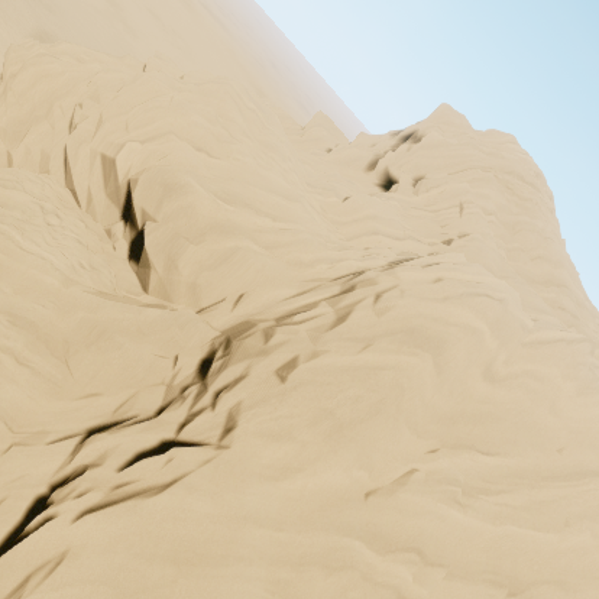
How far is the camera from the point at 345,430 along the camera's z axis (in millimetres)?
10430

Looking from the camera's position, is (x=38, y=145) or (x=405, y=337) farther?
(x=38, y=145)

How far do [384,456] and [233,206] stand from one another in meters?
8.60

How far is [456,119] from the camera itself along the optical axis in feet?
87.2

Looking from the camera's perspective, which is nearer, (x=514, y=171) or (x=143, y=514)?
(x=143, y=514)

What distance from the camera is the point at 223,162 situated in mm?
15596

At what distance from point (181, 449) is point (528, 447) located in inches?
384

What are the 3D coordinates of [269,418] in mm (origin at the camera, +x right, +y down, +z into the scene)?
(-666, 2622, 9909)

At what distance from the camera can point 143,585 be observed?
8.17 m

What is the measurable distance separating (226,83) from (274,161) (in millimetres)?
3239

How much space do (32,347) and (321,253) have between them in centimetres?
901

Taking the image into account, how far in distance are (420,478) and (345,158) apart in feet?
61.2

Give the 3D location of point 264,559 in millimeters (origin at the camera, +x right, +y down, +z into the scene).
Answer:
(-748, 5422, 9221)

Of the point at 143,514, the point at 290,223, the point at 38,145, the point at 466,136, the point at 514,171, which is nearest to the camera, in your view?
the point at 143,514

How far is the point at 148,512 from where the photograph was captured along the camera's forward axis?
8.68m

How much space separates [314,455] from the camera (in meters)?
10.3

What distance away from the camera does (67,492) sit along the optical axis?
940 centimetres

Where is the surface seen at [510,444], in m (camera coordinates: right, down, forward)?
(5.87, 4.12, 13.15)

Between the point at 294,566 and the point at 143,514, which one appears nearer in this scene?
the point at 143,514

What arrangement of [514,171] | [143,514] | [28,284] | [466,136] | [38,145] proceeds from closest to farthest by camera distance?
1. [143,514]
2. [28,284]
3. [38,145]
4. [514,171]
5. [466,136]

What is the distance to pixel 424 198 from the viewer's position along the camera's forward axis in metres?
21.2

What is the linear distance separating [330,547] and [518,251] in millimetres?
15100

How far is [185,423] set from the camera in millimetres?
11251
